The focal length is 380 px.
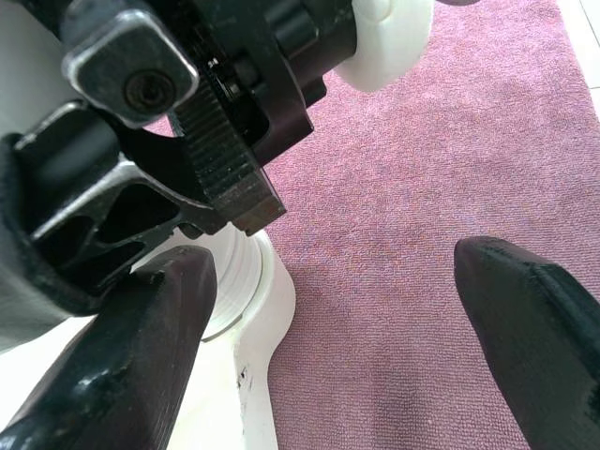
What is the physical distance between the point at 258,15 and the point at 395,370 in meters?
0.145

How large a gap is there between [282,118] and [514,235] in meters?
0.147

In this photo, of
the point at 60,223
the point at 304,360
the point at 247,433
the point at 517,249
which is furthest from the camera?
the point at 304,360

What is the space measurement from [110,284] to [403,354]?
0.129m

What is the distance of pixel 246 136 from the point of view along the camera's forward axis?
0.265 ft

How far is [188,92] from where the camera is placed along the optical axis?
6.3 cm

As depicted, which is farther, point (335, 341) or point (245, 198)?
point (335, 341)

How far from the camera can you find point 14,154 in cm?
6.2

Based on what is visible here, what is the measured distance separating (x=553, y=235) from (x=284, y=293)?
127mm

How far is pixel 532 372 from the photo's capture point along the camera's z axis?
0.069 m

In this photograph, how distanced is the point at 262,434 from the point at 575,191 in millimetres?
181

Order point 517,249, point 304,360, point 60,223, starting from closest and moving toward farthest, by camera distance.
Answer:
point 60,223, point 517,249, point 304,360

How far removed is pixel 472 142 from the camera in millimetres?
221

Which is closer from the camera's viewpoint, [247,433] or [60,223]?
[60,223]

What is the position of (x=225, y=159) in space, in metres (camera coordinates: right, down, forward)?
(-0.015, -0.012, 0.075)

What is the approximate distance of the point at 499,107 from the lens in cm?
23.2

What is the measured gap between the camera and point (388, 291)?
0.180 meters

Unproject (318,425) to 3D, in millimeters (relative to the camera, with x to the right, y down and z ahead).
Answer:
(6, 84, 159)

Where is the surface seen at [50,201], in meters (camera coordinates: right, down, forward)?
(-0.041, -0.004, 0.062)

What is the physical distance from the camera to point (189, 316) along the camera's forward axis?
0.261 feet

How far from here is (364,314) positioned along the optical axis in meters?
0.177

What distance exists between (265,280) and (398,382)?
0.229 ft

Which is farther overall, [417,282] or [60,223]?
[417,282]
